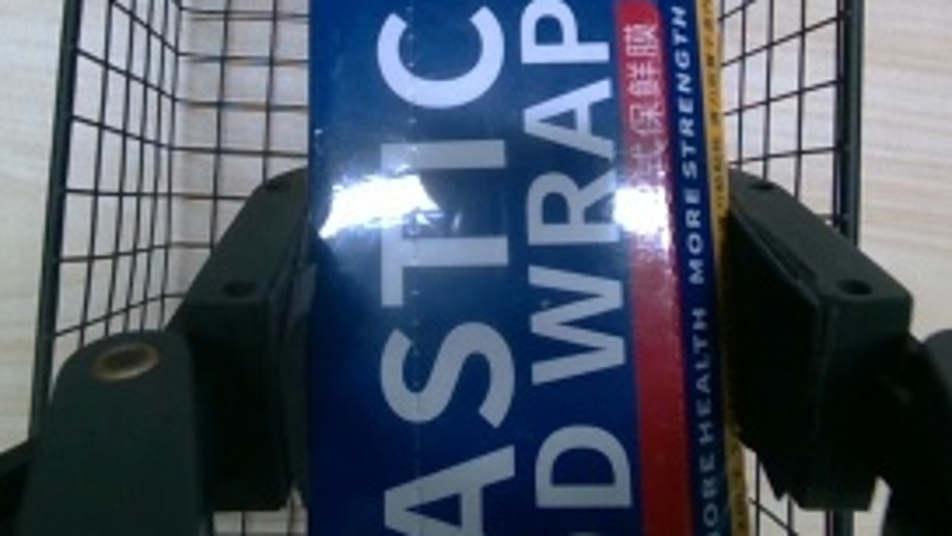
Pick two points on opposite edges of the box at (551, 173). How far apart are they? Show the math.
Real size ≈ 4.0 cm
Edges: (313, 173), (722, 173)
Size in pixels = 722 - 313 = 409 px
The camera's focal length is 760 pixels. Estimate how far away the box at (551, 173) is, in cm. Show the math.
Depth = focal length × real size / size in pixels = 760 × 4.0 / 409 = 7.4 cm
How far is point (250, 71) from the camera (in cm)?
21.2
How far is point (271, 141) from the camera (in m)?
0.212
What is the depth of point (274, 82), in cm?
21.2
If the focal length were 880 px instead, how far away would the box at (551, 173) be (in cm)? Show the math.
Depth = focal length × real size / size in pixels = 880 × 4.0 / 409 = 8.6 cm
